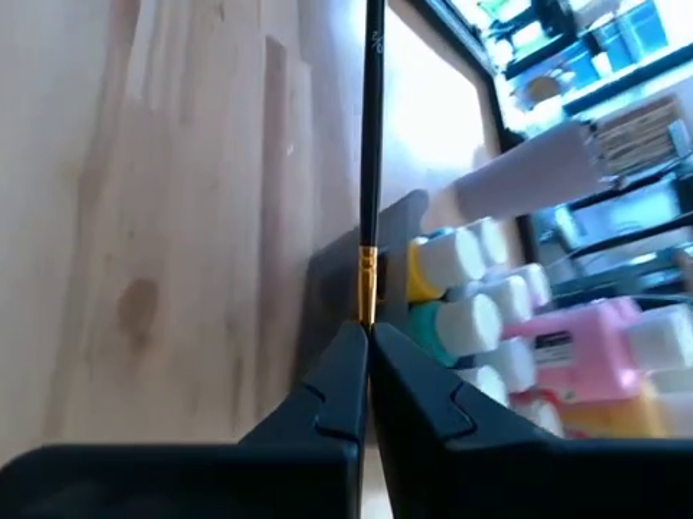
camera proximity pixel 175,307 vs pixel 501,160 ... pixel 175,307
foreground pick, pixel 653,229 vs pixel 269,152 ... pixel 269,152
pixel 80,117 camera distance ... 0.208 meters
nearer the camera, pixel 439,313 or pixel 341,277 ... pixel 439,313
